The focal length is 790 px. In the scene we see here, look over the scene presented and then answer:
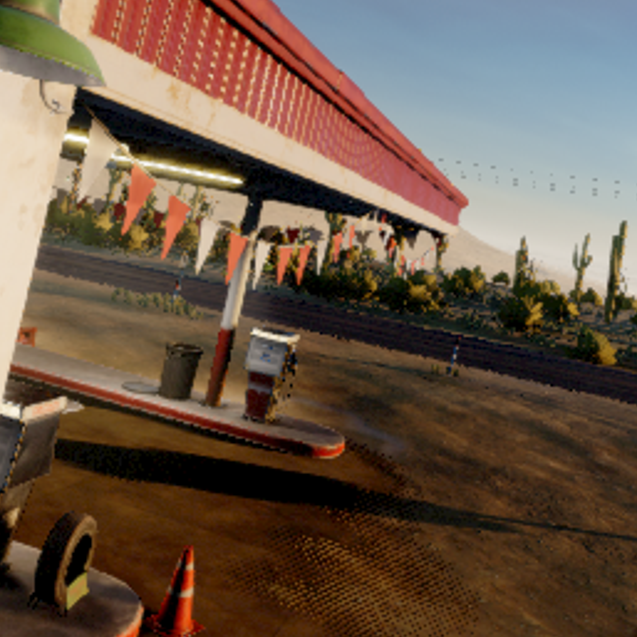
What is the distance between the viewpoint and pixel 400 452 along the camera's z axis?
14876 mm

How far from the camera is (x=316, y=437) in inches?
551

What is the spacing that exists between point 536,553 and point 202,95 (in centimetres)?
918

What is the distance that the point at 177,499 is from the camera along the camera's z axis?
10590 millimetres

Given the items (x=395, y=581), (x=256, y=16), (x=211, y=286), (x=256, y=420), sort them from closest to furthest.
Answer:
(x=256, y=16), (x=395, y=581), (x=256, y=420), (x=211, y=286)

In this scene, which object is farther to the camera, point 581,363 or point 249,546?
point 581,363

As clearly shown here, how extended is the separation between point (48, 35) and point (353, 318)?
29.4 m

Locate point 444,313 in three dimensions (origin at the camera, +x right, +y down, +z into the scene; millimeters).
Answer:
(6206, -492, 39068)

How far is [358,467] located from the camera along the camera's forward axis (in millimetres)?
13525

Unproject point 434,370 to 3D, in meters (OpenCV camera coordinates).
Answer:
(3.16, 1.23, 21.85)

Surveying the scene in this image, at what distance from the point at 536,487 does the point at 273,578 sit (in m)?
6.52

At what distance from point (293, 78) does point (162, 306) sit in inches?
809

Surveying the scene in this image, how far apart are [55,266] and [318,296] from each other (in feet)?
38.2

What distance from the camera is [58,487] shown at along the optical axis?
33.5 feet

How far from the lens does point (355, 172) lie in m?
6.95

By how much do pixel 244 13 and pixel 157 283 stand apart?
26.9 m

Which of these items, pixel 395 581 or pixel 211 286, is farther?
pixel 211 286

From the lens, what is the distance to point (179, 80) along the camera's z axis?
3455mm

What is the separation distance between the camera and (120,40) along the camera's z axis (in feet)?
9.75

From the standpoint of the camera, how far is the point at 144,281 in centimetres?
3014

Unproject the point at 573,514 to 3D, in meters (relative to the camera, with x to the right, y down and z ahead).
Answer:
(4.00, 2.92, 13.03)

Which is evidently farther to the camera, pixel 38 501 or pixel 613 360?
pixel 613 360

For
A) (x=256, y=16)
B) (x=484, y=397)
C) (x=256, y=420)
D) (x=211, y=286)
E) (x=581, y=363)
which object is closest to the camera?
(x=256, y=16)
